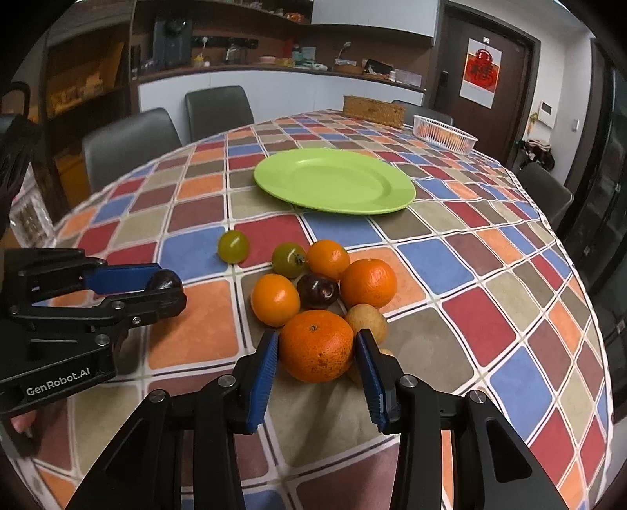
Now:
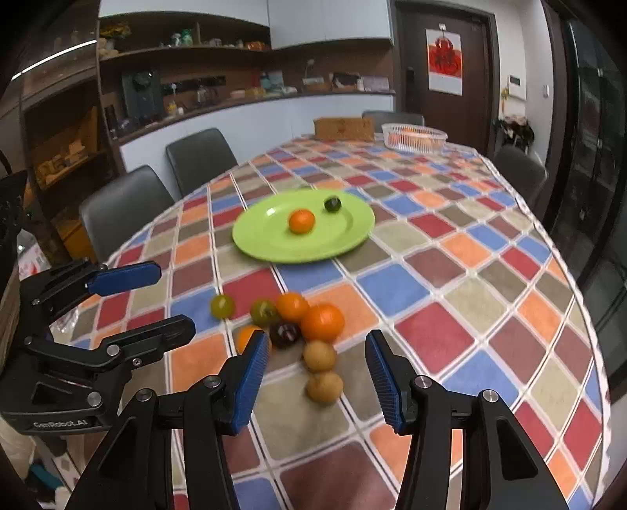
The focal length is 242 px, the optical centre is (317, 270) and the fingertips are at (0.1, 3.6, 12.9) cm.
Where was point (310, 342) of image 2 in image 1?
[353, 305]
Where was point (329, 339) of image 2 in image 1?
[379, 304]
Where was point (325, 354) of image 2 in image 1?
[379, 321]
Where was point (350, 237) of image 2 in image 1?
[388, 201]
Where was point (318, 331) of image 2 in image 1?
[364, 292]
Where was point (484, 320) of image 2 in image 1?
[522, 318]
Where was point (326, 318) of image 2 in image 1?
[377, 277]
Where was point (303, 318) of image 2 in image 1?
[343, 274]
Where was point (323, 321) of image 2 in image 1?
[373, 281]
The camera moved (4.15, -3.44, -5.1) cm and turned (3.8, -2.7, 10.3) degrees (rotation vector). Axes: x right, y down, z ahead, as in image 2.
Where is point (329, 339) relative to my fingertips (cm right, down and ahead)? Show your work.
Match in image 1: (379, 304)
Lens distortion: small
Corrected for the turn = (379, 304) rotated by (-3.8, 2.7, -10.3) degrees = (399, 308)
Parallax in x = 399 − 329 = 70 px
Pixels from centre = 399 − 317 = 82 px
Depth = (focal length × move right − pixels from centre × move ahead) / parallax = (242 × 4.15 − 82 × (-5.1)) / 70 = (1004.3 − (-418.2)) / 70 = 1422.5 / 70 = 20.3 cm
Right of the camera ≈ 1.1 cm
Down from the camera ≈ 6.0 cm
From the fingertips = (right, down, depth) − fingertips = (1.1, 6.0, 20.3) − (0.1, 3.6, 12.9) = (1.0, 2.4, 7.4) cm
Would closing now pinch that exact spot? no
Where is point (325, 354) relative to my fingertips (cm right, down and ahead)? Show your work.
Match in image 1: (379, 321)
Lens distortion: small
Corrected for the turn = (379, 321) rotated by (-3.8, 2.7, -10.3) degrees = (402, 325)
Parallax in x = 402 − 325 = 77 px
Pixels from centre = 402 − 317 = 85 px
Depth = (focal length × move right − pixels from centre × move ahead) / parallax = (242 × 4.15 − 85 × (-5.1)) / 77 = (1004.3 − (-433.5)) / 77 = 1437.8 / 77 = 18.7 cm
Right of the camera ≈ 0.7 cm
Down from the camera ≈ 6.8 cm
From the fingertips = (right, down, depth) − fingertips = (0.7, 6.8, 18.7) − (0.1, 3.6, 12.9) = (0.6, 3.2, 5.8) cm
Would closing now pinch that exact spot? no
